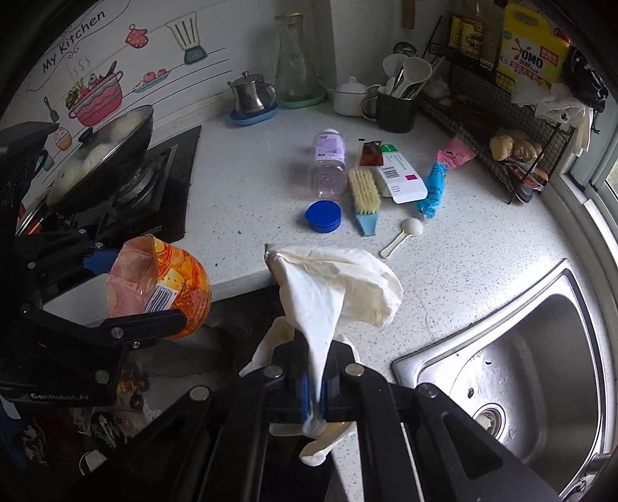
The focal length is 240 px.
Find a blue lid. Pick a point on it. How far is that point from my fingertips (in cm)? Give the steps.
Where the fingertips would meet: at (313, 327), depth ≈ 12.9 cm
Blue lid: at (323, 215), depth ≈ 29.9 cm
Ahead = object depth - fingertip depth = 29.9 - 12.9 = 17.0 cm
Right of the fingertips ≈ 1.4 cm
Down from the fingertips ≈ -9.8 cm
Straight-line distance = √(ahead² + right² + down²) = √(17.0² + 1.4² + (-9.8)²) = 19.7 cm
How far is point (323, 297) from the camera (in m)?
0.101
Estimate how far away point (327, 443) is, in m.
0.090
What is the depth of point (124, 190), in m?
0.370
